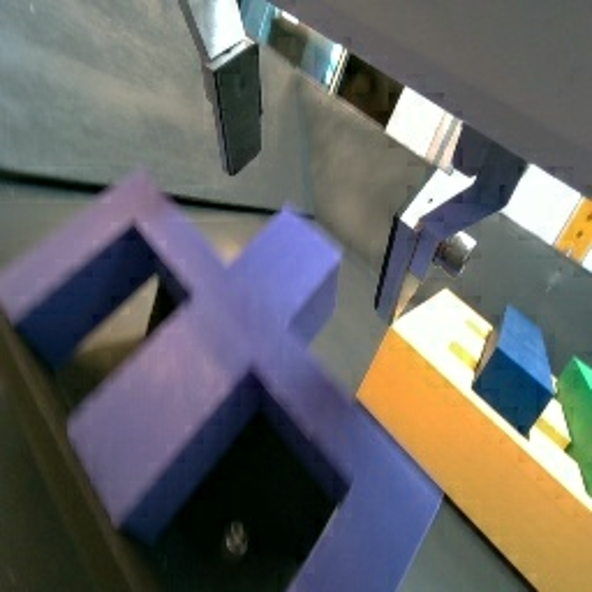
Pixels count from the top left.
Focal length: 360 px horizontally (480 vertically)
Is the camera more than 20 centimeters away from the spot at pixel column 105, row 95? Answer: Yep
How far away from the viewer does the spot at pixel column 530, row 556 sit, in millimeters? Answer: ~214 millimeters
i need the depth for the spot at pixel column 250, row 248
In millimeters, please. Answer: ~145 millimeters
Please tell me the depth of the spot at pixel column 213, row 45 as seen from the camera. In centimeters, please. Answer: ~14 centimeters
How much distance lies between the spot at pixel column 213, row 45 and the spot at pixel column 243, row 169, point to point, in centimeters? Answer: ~34 centimeters
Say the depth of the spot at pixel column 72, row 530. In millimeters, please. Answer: ~90 millimeters
